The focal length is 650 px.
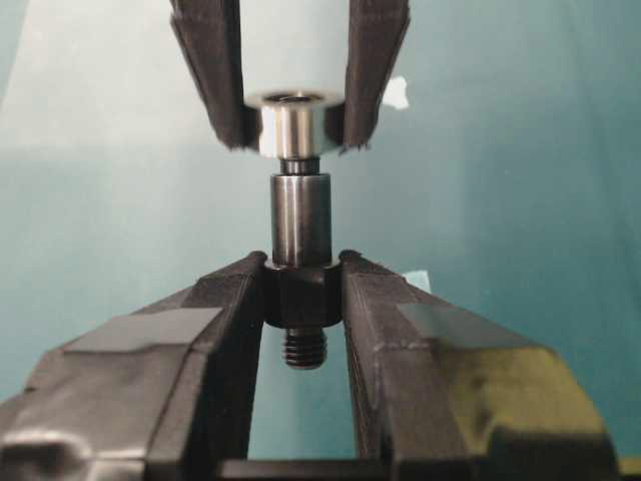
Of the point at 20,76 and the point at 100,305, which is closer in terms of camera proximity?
the point at 100,305

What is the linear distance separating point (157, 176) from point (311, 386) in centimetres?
11.3

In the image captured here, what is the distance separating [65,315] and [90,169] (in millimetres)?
67

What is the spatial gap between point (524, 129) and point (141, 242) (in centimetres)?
16.3

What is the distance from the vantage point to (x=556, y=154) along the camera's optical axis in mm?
262

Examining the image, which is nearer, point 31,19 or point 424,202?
point 424,202

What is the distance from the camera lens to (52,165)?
11.22 inches

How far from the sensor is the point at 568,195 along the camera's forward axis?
0.832ft

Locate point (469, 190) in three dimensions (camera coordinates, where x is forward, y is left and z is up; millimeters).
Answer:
(259, -61, 23)

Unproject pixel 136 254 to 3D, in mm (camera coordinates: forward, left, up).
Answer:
(261, 72, -2)

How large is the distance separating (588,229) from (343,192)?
95 mm

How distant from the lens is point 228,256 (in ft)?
0.842

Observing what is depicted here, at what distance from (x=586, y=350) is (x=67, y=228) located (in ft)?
0.678

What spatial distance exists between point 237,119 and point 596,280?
158 millimetres

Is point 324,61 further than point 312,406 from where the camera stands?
Yes

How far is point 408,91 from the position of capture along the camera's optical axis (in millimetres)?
283

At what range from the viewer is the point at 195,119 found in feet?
0.945

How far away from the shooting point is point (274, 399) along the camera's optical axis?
230 millimetres

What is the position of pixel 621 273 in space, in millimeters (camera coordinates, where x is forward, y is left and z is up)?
(237, -111, -8)

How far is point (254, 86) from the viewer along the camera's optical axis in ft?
0.959

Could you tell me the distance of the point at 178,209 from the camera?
0.268 m
